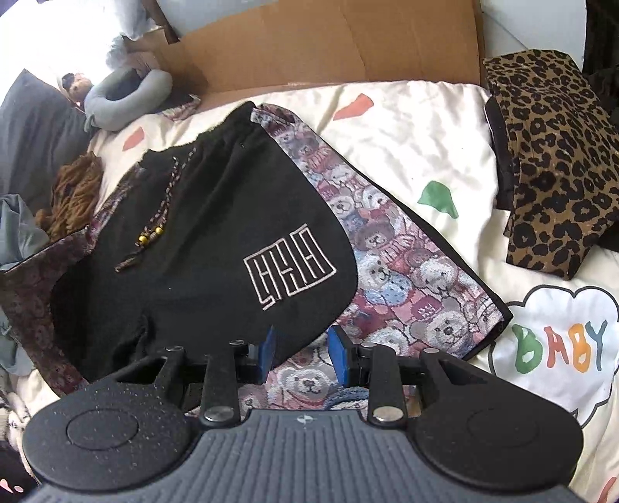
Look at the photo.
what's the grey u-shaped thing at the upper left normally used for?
it's normally used to support your neck while resting or travelling.

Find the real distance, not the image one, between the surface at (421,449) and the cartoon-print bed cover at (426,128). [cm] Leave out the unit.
41.0

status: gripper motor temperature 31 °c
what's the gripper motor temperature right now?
the gripper motor is at 31 °c.

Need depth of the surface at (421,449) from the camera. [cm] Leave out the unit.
4.5

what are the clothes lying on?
a bed with a cream printed cover

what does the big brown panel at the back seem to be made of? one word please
cardboard

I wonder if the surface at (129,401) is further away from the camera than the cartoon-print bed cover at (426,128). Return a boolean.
false

